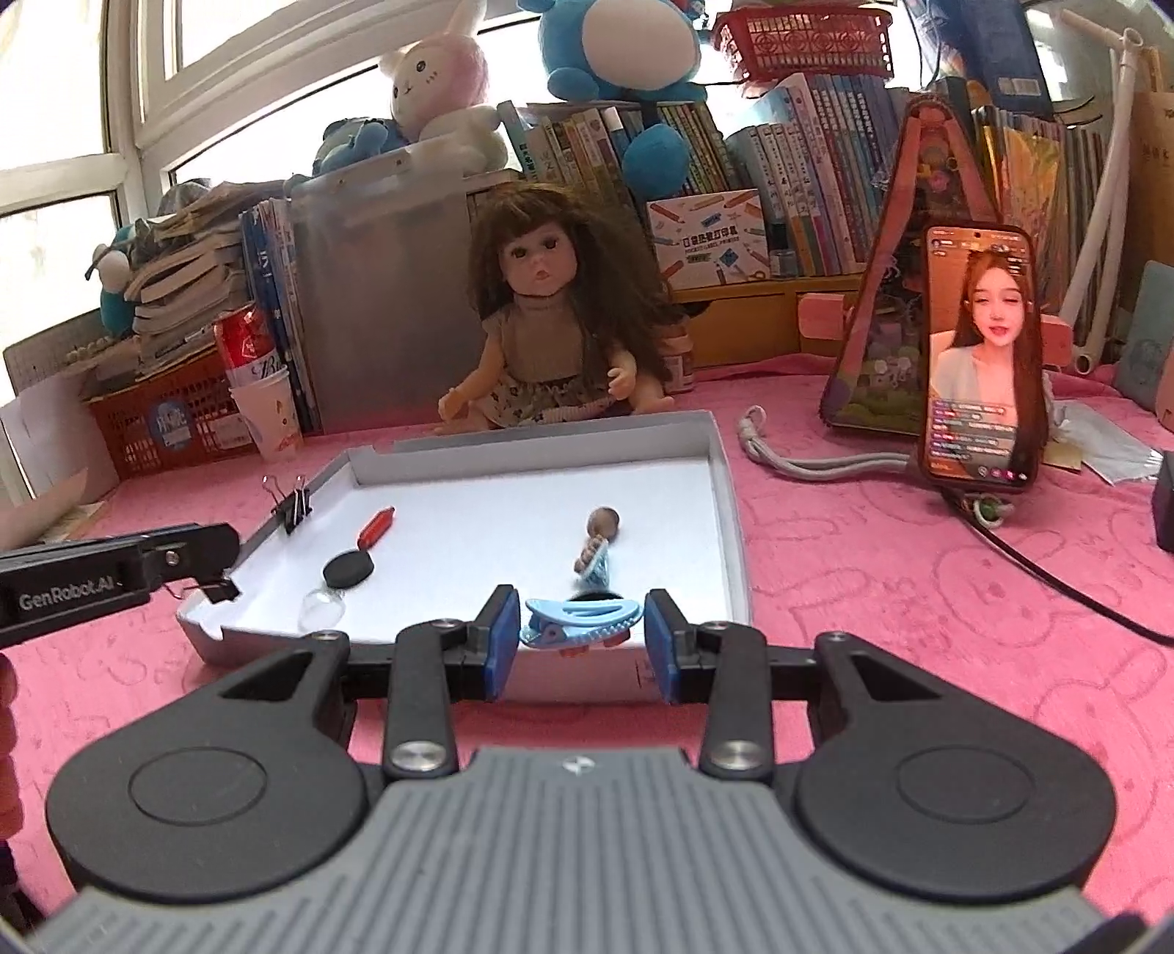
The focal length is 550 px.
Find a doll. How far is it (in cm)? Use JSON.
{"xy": [572, 303], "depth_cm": 48.0}
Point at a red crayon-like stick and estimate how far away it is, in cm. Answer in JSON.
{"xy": [381, 521], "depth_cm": 36.5}
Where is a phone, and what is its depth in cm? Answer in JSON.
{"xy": [984, 432], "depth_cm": 25.9}
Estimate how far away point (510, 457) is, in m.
0.421
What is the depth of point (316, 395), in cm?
60.0
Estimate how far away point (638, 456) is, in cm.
40.4
